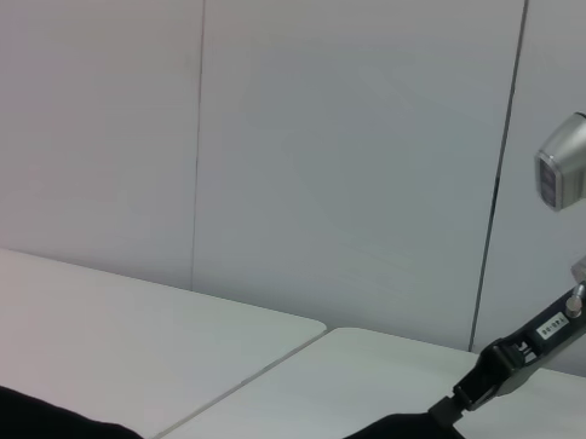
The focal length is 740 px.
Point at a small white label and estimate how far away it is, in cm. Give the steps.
Position in the image: (552, 327)
Edge pixels: (539, 335), (564, 316)
Apparent size = √((564 − 539)² + (335 − 316)²) = 31 px
Physical size ≈ 2.2 cm
Distance = focal length × physical size / apparent size = 740 × 2.2 / 31 = 52.5 cm
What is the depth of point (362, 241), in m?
0.886
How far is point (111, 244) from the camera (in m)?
1.001
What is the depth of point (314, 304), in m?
0.925
